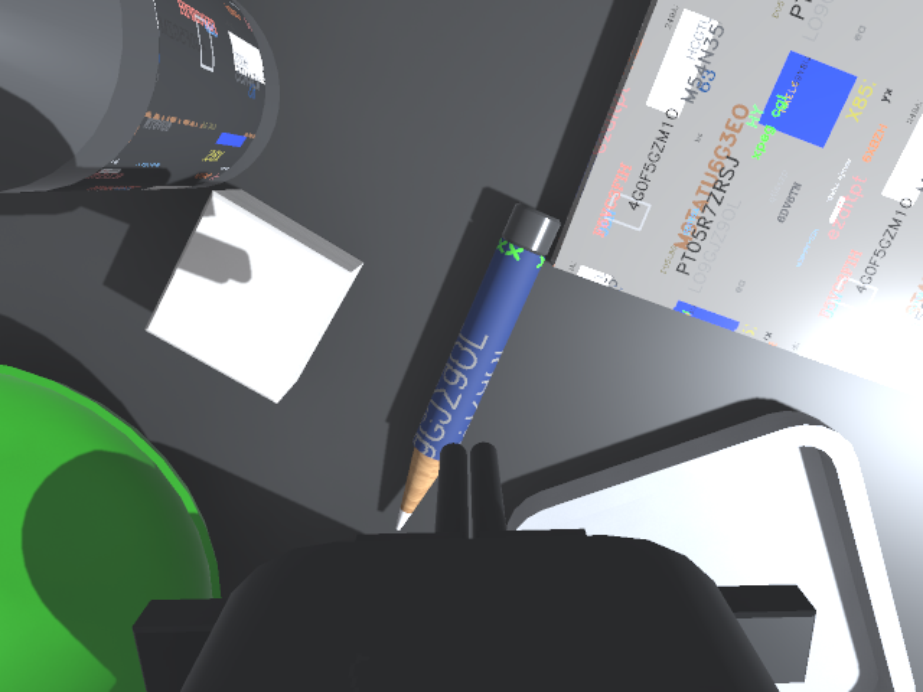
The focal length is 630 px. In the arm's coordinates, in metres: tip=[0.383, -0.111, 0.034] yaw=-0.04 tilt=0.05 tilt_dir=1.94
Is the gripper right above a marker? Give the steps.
Marker: pixel (479, 346)
Spot straight below the gripper: (470, 355)
Error right in the picture ≈ 0.003 m
Error up in the picture ≈ 0.003 m
Picture right, in the arm's axes = (cos(yaw), sin(yaw)) = (cos(-0.04), sin(-0.04)) = (0.999, -0.040)
Picture up, in the arm's axes = (-sin(yaw), cos(yaw)) = (0.040, 0.999)
Move = error right × picture right + error up × picture up = 0.003 × (0.999, -0.040) + 0.003 × (0.040, 0.999) = (0.003, 0.003) m
Target = tip + move = (0.383, -0.111) + (0.003, 0.003) = (0.386, -0.108) m
Distance to move = √(0.003² + 0.003²) = 0.004 m
Lined up (within 0.02 m)? 0.004 < 0.02, so yes
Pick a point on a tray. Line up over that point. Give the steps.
Tray: pixel (759, 532)
Spot straight below the gripper: (470, 355)
Error right in the picture ≈ 0.109 m
Error up in the picture ≈ -0.078 m
Picture right, in the arm's axes = (cos(yaw), sin(yaw)) = (cos(-0.04), sin(-0.04)) = (0.999, -0.040)
Picture up, in the arm's axes = (-sin(yaw), cos(yaw)) = (0.040, 0.999)
Move = error right × picture right + error up × picture up = 0.109 × (0.999, -0.040) + (-0.078) × (0.040, 0.999) = (0.106, -0.082) m
Target = tip + move = (0.383, -0.111) + (0.106, -0.082) = (0.489, -0.193) m
Distance to move = √(0.106² + (-0.082)²) = 0.134 m
Lined up to begin with (within 0.02 m)? 0.134 ≥ 0.02, so no
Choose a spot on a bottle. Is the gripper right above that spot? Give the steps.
Bottle: pixel (131, 94)
Spot straight below the gripper: (470, 355)
Error right in the picture ≈ -0.064 m
Error up in the picture ≈ 0.075 m
Picture right, in the arm's axes = (cos(yaw), sin(yaw)) = (cos(-0.04), sin(-0.04)) = (0.999, -0.040)
Picture up, in the arm's axes = (-sin(yaw), cos(yaw)) = (0.040, 0.999)
Move = error right × picture right + error up × picture up = -0.064 × (0.999, -0.040) + 0.075 × (0.040, 0.999) = (-0.061, 0.077) m
Target = tip + move = (0.383, -0.111) + (-0.061, 0.077) = (0.322, -0.034) m
Distance to move = √((-0.061)² + 0.077²) = 0.098 m
Lined up (within 0.02 m)? 0.098 ≥ 0.02, so no
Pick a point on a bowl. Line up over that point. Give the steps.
Bowl: pixel (85, 539)
Spot straight below the gripper: (470, 355)
Error right in the picture ≈ -0.153 m
Error up in the picture ≈ -0.075 m
Picture right, in the arm's axes = (cos(yaw), sin(yaw)) = (cos(-0.04), sin(-0.04)) = (0.999, -0.040)
Picture up, in the arm's axes = (-sin(yaw), cos(yaw)) = (0.040, 0.999)
Move = error right × picture right + error up × picture up = -0.153 × (0.999, -0.040) + (-0.075) × (0.040, 0.999) = (-0.156, -0.069) m
Target = tip + move = (0.383, -0.111) + (-0.156, -0.069) = (0.227, -0.180) m
Distance to move = √((-0.156)² + (-0.069)²) = 0.171 m
Lined up to begin with (within 0.02 m)? 0.171 ≥ 0.02, so no
